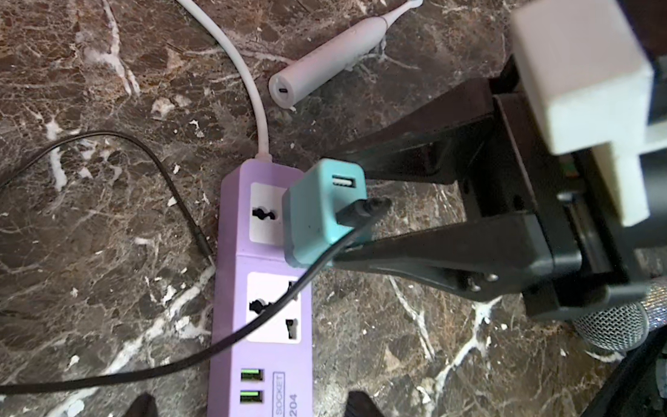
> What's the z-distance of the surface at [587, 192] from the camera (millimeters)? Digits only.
171
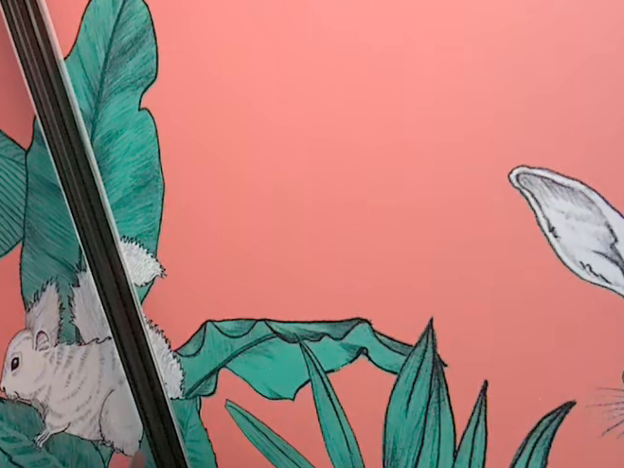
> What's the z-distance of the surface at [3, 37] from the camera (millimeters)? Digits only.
687
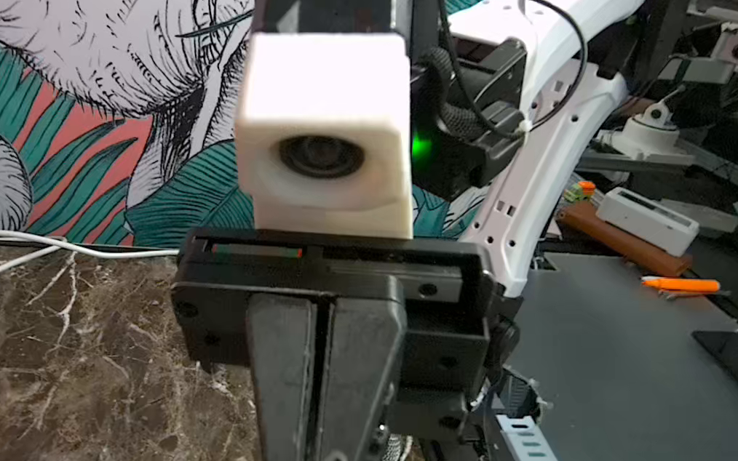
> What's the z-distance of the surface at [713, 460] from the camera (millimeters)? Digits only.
572
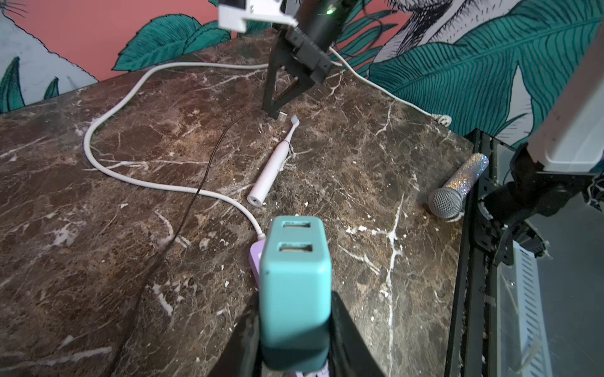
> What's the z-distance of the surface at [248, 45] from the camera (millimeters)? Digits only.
620
